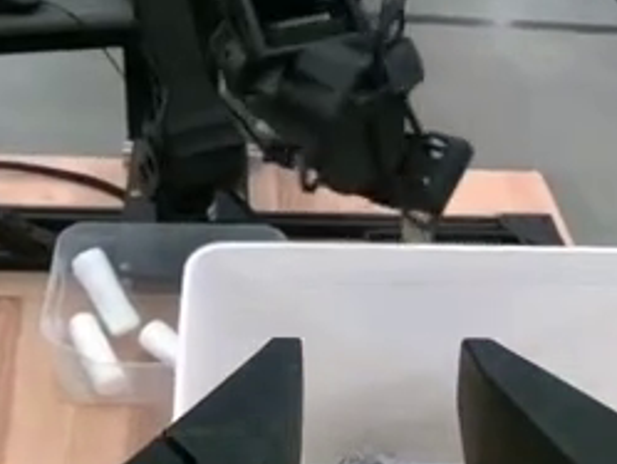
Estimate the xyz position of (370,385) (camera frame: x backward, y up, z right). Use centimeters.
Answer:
(-56.5, -10.8, 4.4)

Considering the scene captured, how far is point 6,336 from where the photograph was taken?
2.313ft

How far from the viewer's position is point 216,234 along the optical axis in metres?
0.72

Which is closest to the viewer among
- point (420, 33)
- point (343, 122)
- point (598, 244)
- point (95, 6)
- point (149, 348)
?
point (343, 122)

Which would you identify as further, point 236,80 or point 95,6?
point 95,6

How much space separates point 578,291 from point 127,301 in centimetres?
38.2

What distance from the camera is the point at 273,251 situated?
0.49m

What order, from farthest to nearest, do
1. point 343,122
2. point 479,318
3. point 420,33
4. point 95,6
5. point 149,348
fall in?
point 420,33 → point 95,6 → point 149,348 → point 479,318 → point 343,122

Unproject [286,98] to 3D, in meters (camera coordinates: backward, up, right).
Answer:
(-0.495, 0.082, -0.014)

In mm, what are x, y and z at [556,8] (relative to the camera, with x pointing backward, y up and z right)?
(-3280, 912, 1013)

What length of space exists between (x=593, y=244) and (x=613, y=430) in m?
2.23

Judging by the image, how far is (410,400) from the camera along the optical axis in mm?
578

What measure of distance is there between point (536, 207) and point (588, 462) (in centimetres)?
86.8

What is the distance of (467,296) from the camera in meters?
0.53

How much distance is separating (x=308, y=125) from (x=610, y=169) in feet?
7.13

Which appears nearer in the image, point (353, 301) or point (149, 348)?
point (353, 301)

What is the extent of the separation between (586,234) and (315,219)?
1.56 meters

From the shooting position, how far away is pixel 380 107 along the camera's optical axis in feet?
1.58

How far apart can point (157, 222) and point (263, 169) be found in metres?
0.20

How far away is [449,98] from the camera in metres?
2.67

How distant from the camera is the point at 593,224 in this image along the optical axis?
224.0 centimetres

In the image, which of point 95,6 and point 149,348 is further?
point 95,6

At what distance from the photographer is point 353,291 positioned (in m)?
0.52
